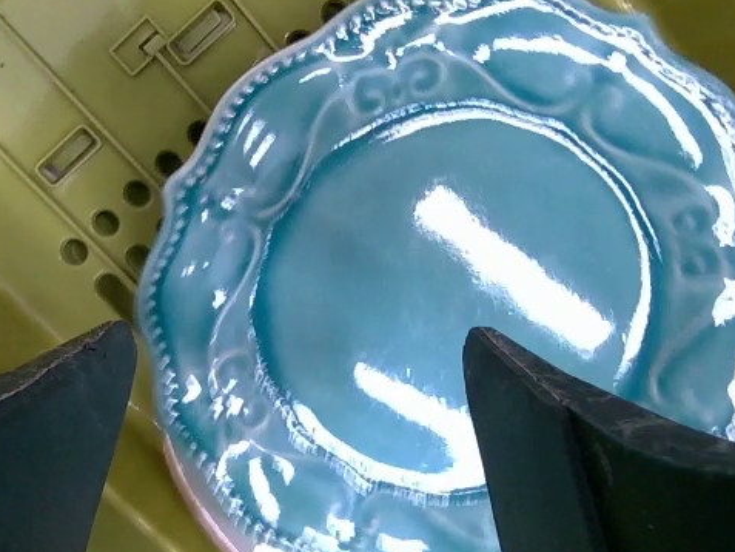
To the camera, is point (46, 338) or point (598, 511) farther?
point (46, 338)

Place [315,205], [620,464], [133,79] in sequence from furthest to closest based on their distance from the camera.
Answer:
[133,79] → [315,205] → [620,464]

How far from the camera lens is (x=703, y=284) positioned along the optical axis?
0.19 m

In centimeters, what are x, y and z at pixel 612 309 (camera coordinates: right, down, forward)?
(7.8, 1.1, 20.0)

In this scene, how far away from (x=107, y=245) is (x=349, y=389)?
0.10m

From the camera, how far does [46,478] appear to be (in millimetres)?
100

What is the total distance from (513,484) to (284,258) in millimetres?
92

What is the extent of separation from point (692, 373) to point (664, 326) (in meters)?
0.02

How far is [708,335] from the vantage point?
0.639ft

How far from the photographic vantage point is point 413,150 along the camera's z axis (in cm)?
18.0

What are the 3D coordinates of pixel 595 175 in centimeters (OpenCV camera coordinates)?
(6.9, -3.1, 19.0)

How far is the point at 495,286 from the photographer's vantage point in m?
0.19

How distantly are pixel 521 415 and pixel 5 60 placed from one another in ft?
0.64

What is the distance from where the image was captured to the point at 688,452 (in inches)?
2.90

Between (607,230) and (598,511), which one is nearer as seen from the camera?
(598,511)

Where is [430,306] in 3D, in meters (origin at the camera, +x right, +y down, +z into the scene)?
(0.019, 0.009, 0.190)

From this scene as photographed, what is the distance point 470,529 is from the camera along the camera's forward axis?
0.19m

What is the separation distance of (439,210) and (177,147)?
93mm

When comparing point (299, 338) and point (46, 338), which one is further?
point (46, 338)

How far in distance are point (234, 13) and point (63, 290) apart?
0.375ft

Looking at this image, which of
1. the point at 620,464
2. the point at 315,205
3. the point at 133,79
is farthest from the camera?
the point at 133,79

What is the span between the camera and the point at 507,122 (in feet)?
0.60

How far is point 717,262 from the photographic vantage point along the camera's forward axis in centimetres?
19.1
